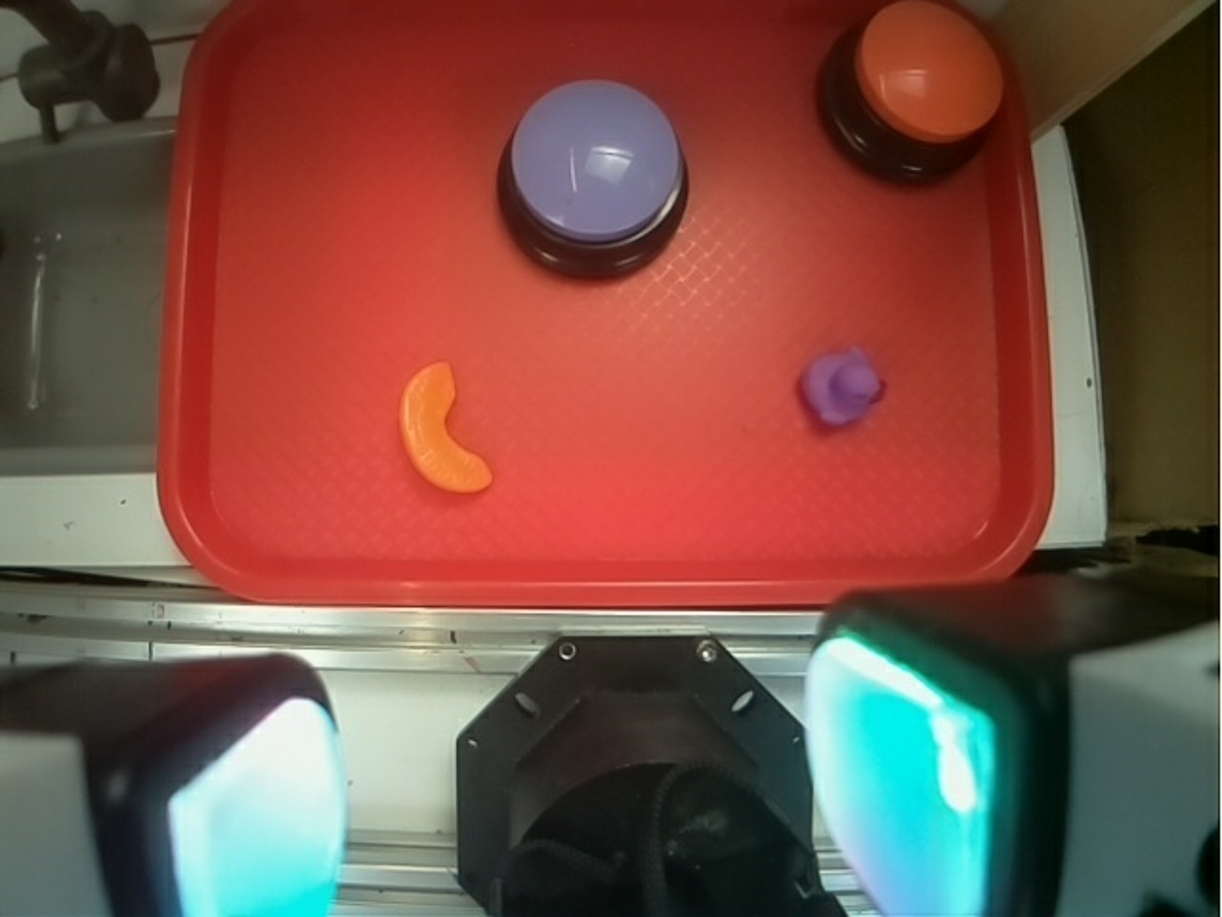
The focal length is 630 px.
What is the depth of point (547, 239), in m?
0.287
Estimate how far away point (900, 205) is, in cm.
30.6
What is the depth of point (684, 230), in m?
0.303
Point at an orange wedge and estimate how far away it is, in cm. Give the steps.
Location: (447, 467)
Edges: (416, 374), (460, 492)
Apparent span = sqrt((460 - 416)^2 + (492 - 374)^2) = 126 px
Real span ≈ 5.7 cm
Depth = focal length * real span / apparent span = 630 * 5.7 / 126 = 28.5 cm
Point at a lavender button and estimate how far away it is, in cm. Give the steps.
Location: (596, 161)
Edges: (537, 102), (654, 220)
Apparent span = sqrt((654 - 537)^2 + (220 - 102)^2) = 166 px
Real span ≈ 7.4 cm
Depth = focal length * real span / apparent span = 630 * 7.4 / 166 = 28.1 cm
